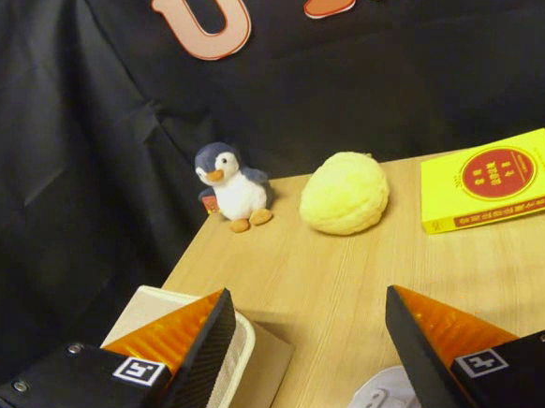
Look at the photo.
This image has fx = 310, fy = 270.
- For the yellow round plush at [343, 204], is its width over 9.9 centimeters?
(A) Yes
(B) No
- (A)
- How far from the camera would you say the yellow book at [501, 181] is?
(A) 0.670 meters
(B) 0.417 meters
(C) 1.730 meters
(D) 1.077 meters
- (B)
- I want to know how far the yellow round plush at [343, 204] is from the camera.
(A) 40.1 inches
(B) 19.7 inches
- (B)
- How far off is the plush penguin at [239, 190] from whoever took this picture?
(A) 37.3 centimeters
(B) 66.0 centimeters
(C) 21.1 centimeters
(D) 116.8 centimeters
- (B)
